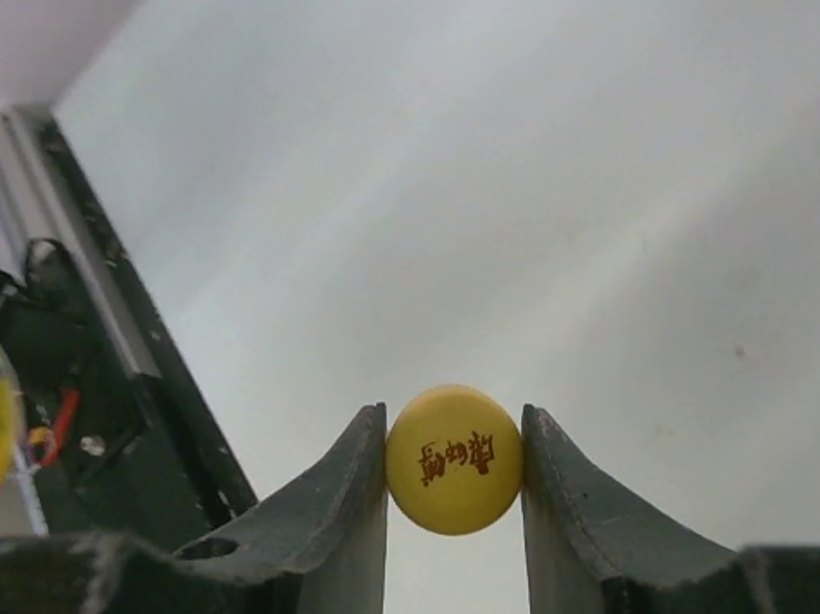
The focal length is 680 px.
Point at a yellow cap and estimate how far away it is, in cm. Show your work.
Position in the image: (453, 444)
Opposite edges: (403, 410), (504, 512)
Apparent size = sqrt((504 - 403)^2 + (512 - 410)^2) = 144 px
Physical size ≈ 2.8 cm
Depth = focal length * physical size / apparent size = 680 * 2.8 / 144 = 13.2 cm
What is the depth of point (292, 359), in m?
0.414
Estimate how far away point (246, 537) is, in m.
0.080
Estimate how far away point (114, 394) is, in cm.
45.7
